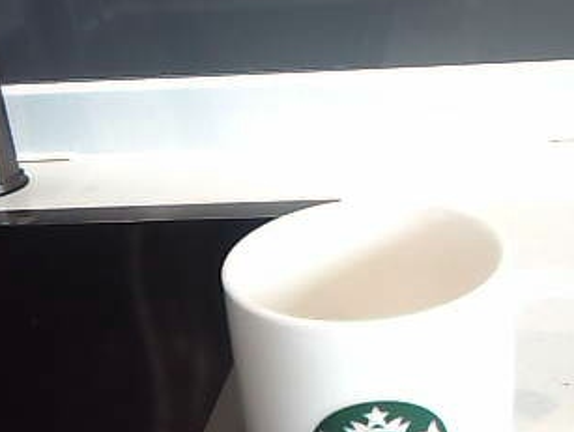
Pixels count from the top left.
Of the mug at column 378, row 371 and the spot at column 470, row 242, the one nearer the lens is the mug at column 378, row 371.
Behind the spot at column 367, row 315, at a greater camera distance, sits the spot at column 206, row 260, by 195 millimetres.
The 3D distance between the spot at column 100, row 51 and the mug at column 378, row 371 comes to 477 millimetres.
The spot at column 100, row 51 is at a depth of 644 millimetres.
